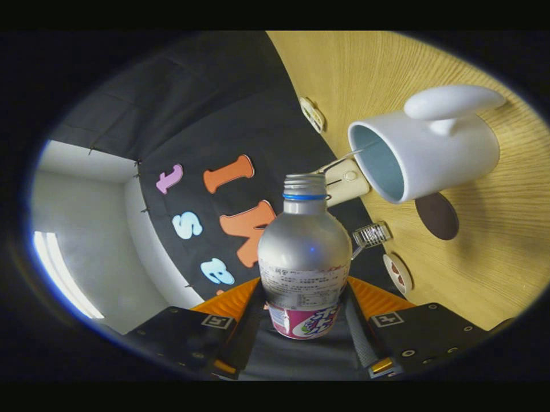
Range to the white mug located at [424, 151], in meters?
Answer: approximately 0.080 m
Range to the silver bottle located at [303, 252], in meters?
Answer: approximately 0.096 m
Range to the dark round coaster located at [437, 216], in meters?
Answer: approximately 0.186 m
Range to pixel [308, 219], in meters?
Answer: approximately 0.106 m
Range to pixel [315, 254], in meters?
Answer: approximately 0.096 m
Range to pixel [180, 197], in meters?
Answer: approximately 1.004 m
